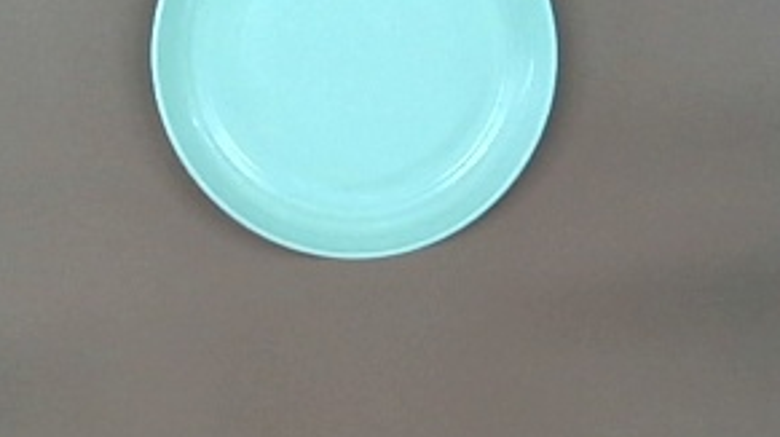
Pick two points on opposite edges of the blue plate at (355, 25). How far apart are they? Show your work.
True size ≈ 19.8 cm
Edges: (154, 54), (556, 54)
Size in the image = 556 − 154 = 402 px
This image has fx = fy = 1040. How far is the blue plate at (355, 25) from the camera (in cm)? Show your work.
Depth = focal length × true size / size in the image = 1040 × 19.8 / 402 = 51.2 cm
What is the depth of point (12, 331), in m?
0.580
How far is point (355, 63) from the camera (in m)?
0.531
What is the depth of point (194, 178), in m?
0.527
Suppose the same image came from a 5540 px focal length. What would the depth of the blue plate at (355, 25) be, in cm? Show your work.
Depth = focal length × true size / size in the image = 5540 × 19.8 / 402 = 272.9 cm
